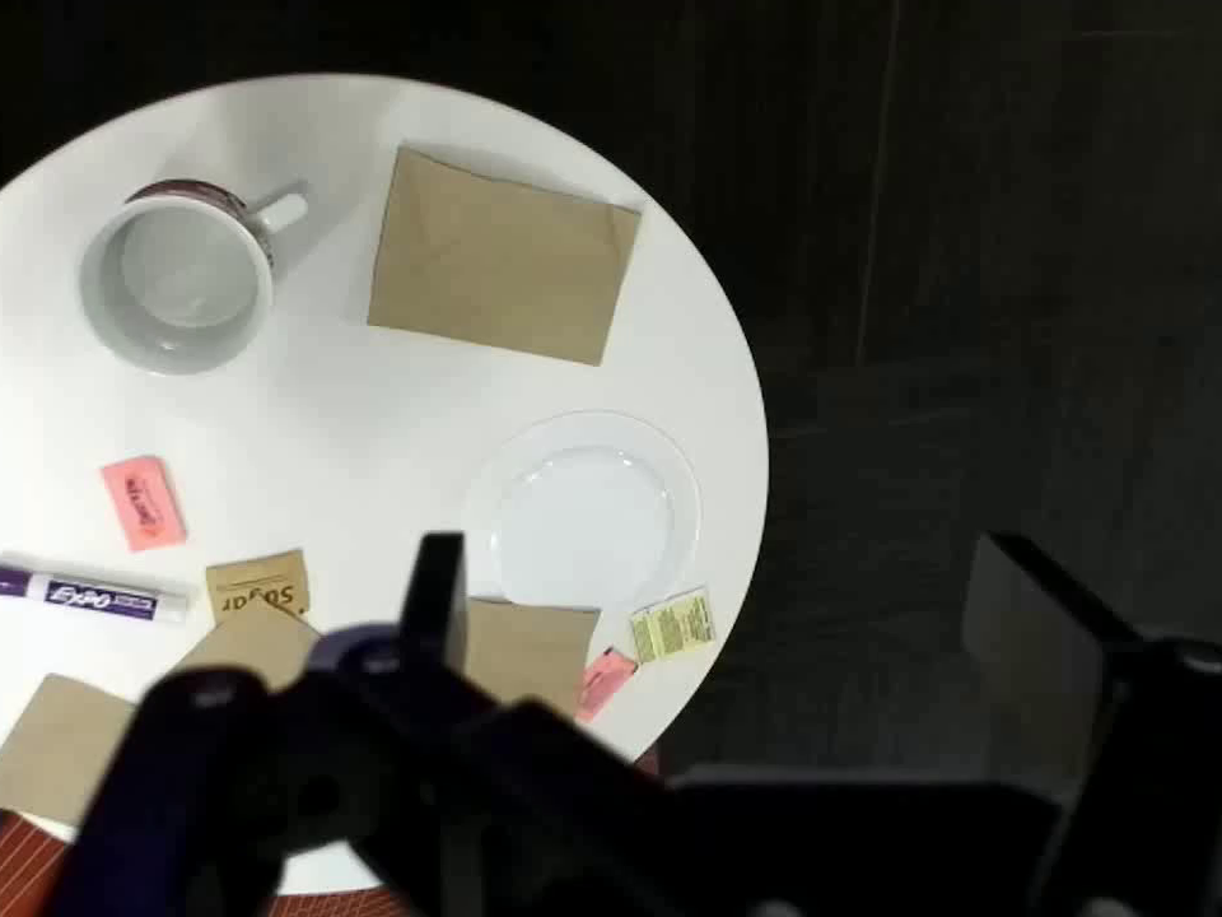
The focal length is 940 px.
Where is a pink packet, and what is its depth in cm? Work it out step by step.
Pixel: (144, 502)
Endpoints: (128, 458), (160, 548)
Apparent span = √((160 - 128)² + (548 - 458)²) = 96 px
True span ≈ 6.3 cm
Distance = focal length · true span / apparent span = 940 · 6.3 / 96 = 61.7 cm
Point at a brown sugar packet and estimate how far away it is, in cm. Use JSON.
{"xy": [259, 583], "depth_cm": 63.5}
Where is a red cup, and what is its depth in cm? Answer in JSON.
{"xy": [177, 288], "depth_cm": 53.6}
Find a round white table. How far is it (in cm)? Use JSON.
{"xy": [355, 420], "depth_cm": 60.8}
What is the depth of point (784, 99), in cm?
122.6
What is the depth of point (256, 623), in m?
0.65
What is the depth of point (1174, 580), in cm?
171.8
